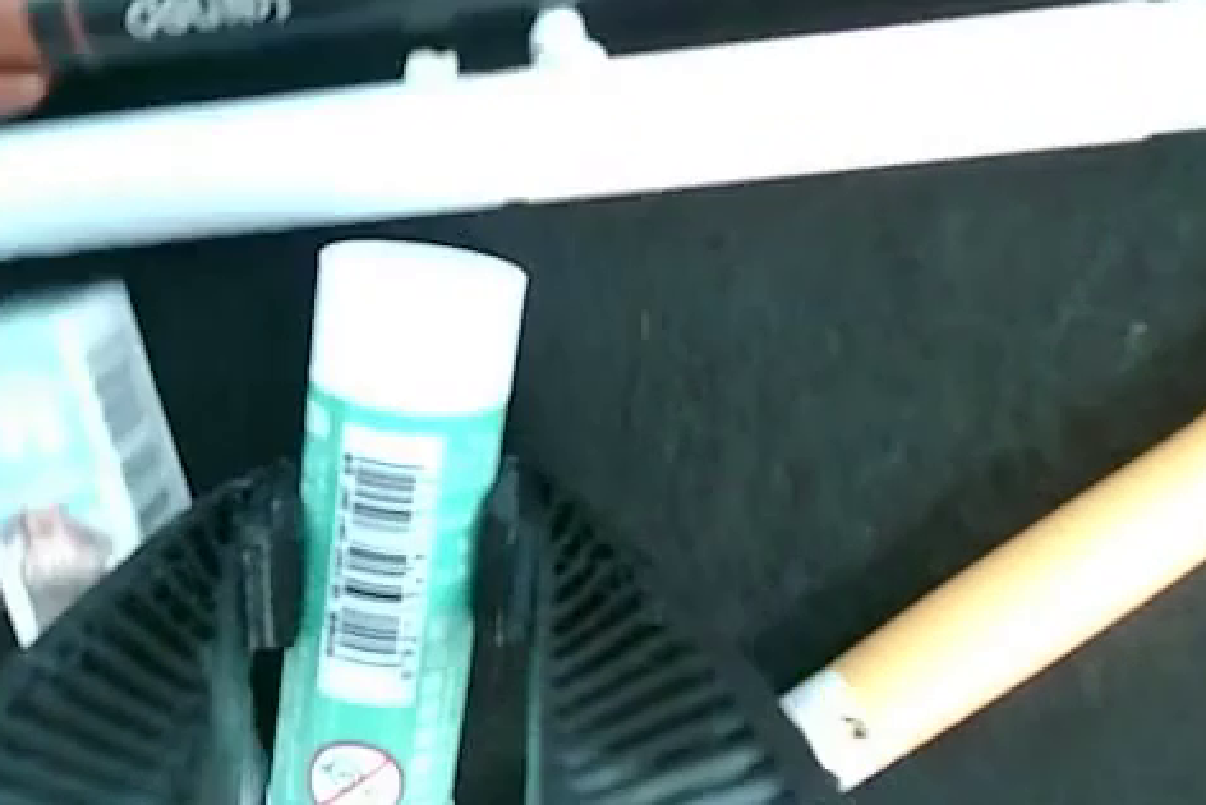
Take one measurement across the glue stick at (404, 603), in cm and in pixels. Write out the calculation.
Physical span ≈ 1.8 cm
Endpoints: (303, 594), (471, 610)
Apparent span = √((471 − 303)² + (610 − 594)²) = 169 px
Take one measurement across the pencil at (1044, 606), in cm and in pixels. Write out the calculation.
Physical span ≈ 1.3 cm
Endpoints: (1004, 545), (1073, 650)
Apparent span = √((1073 − 1004)² + (650 − 545)²) = 126 px
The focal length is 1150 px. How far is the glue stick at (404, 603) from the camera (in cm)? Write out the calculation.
Depth = focal length × physical span ÷ apparent span = 1150 × 1.8 ÷ 169 = 12.2 cm
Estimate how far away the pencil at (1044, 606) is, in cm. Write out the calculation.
Depth = focal length × physical span ÷ apparent span = 1150 × 1.3 ÷ 126 = 11.9 cm
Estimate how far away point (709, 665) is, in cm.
10.0
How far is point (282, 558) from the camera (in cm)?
12.2
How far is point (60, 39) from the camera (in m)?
0.116
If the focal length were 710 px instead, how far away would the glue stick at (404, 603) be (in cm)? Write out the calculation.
Depth = focal length × physical span ÷ apparent span = 710 × 1.8 ÷ 169 = 7.6 cm
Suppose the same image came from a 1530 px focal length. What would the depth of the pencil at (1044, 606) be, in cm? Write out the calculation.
Depth = focal length × physical span ÷ apparent span = 1530 × 1.3 ÷ 126 = 15.8 cm
